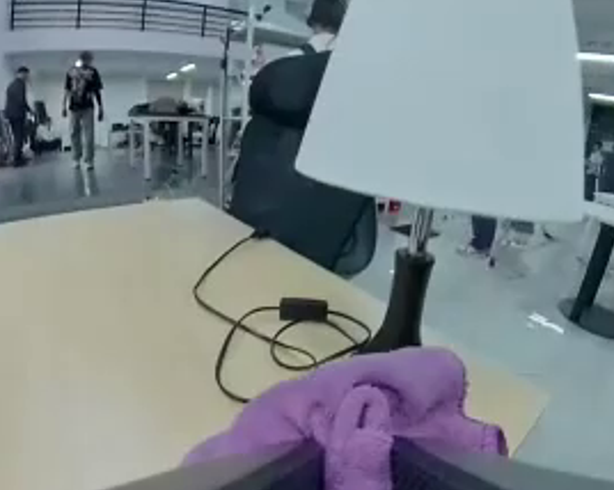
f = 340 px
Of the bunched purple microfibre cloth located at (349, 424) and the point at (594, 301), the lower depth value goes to the bunched purple microfibre cloth located at (349, 424).
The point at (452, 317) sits 1.90 m from the camera.
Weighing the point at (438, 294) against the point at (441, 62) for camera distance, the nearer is the point at (441, 62).
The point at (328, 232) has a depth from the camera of 0.64 m.
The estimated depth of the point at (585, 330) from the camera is 1.76 m.
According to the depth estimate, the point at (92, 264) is 0.54 m from the camera.
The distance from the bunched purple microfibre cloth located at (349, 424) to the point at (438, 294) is 2.26 m.
